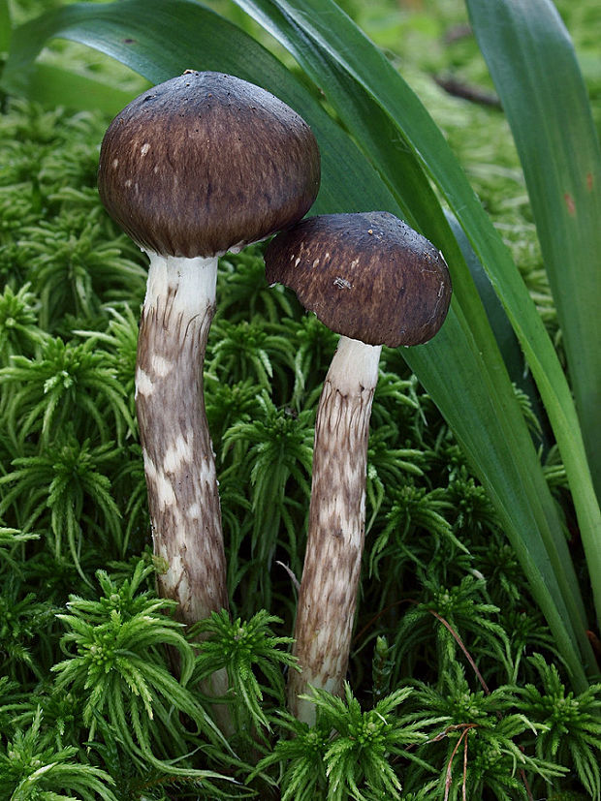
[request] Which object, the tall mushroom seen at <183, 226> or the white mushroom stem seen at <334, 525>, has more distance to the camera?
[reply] The white mushroom stem lies farther out.
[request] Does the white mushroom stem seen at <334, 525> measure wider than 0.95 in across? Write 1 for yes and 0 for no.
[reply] 0
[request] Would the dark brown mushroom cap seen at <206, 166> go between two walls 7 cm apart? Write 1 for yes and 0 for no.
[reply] 1
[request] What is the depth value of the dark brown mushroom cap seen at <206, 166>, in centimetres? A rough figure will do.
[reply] Roughly 18 cm from the viewpoint.
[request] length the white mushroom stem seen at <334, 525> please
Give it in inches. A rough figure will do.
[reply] It's 3 in long.
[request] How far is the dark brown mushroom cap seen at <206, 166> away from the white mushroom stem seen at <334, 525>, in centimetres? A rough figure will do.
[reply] Around 7 cm.
